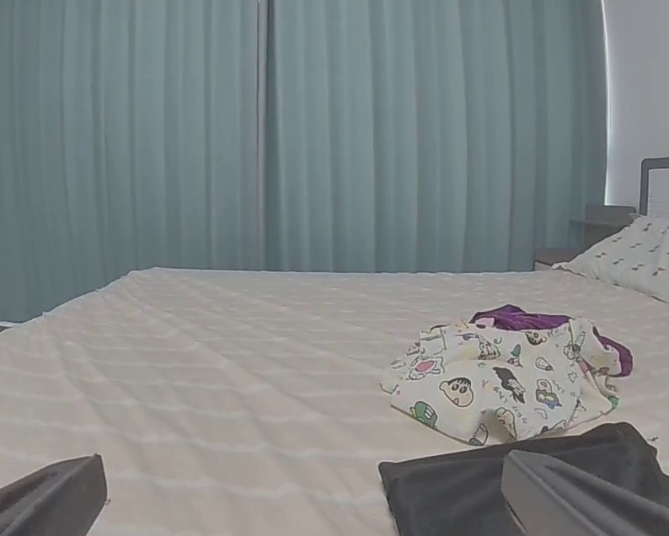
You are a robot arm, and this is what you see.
- camera depth of the surface at (216,50) (meters): 1.75
- camera depth of the surface at (3,274) (meters): 1.89
- camera depth of the surface at (203,229) (meters): 1.88
- camera depth of the surface at (87,56) (meters): 1.73
